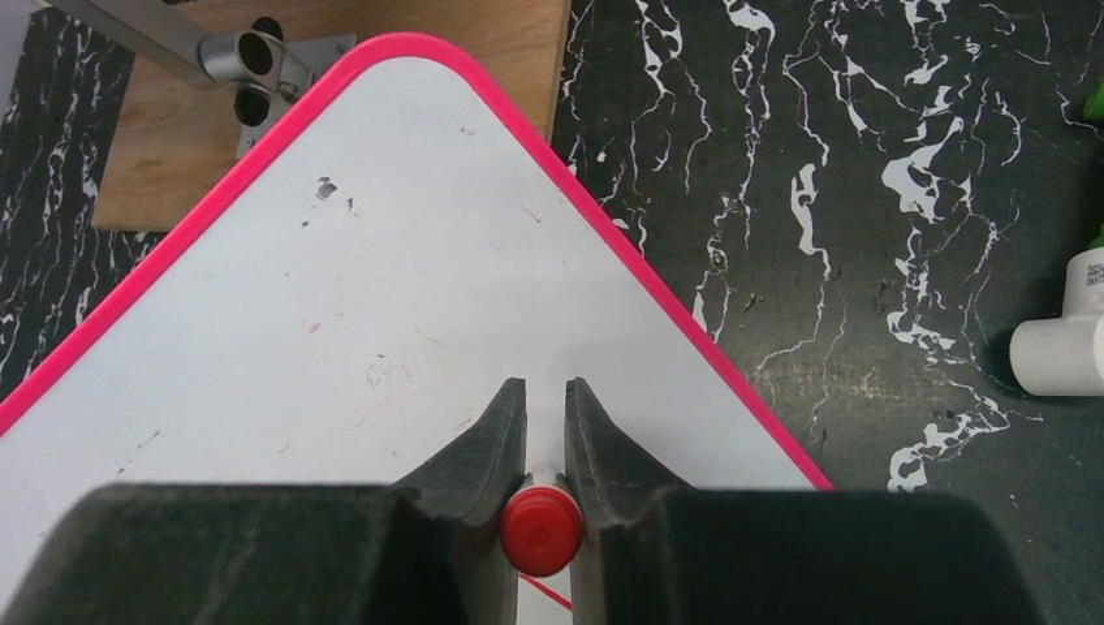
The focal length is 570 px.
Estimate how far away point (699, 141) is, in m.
0.339
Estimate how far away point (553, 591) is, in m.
0.213
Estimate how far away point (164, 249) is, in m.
0.149
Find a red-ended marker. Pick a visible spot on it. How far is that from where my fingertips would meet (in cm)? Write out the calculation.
Where the fingertips would meet: at (523, 385), depth ≈ 14.9 cm
Red-ended marker: at (542, 517), depth ≈ 8.7 cm
Forward = object depth − fingertip depth = 8.7 − 14.9 = -6.2 cm
Right of the fingertips ≈ 0.6 cm
Down from the fingertips ≈ 1.3 cm
Total distance = √(forward² + right² + down²) = √((-6.2)² + 0.6² + 1.3²) = 6.4 cm
